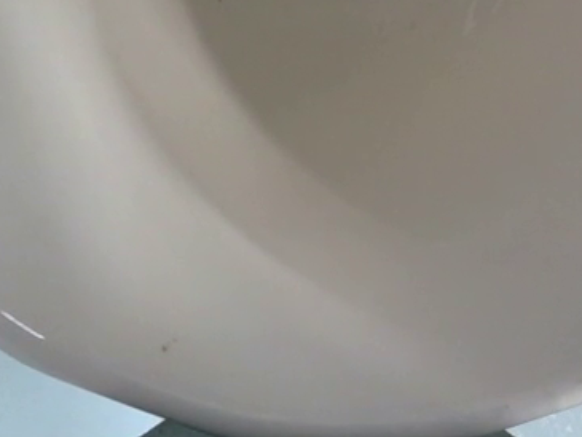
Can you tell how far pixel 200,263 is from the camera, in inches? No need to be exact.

4 inches

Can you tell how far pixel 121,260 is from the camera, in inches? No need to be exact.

4 inches

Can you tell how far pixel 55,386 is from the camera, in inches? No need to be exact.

10 inches

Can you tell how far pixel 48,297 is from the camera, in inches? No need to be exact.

4 inches

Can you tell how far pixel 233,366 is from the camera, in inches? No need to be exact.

4 inches

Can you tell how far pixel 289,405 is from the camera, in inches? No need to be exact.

4 inches

